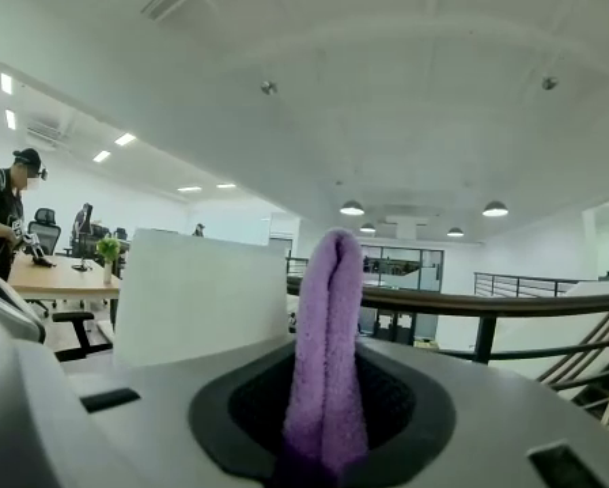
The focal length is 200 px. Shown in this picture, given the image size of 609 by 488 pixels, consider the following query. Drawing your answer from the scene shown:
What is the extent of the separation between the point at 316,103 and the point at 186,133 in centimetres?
185.8

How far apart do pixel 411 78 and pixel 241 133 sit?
2547 millimetres

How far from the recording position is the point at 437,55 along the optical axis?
1.573 meters

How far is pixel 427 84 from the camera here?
2003 mm

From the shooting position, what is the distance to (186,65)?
5.814 feet

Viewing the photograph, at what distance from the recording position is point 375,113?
8.813 feet

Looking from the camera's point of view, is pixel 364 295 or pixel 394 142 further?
pixel 394 142

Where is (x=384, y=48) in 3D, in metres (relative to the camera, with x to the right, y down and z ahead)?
(0.873, -2.295, 1.690)

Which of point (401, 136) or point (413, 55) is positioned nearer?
point (413, 55)

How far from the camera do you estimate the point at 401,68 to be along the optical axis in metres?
1.893

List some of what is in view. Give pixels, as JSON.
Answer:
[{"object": "shade", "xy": [201, 295]}, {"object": "folded cloth", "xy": [329, 336]}]

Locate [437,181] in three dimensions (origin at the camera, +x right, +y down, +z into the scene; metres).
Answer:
(3.002, -1.417, 3.963)

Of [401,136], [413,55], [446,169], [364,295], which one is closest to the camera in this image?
[364,295]

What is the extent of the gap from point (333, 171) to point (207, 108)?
2856 mm

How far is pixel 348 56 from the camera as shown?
1.885 m

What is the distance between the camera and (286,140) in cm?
348.4

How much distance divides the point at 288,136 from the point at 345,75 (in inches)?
61.79

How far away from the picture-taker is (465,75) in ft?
5.446
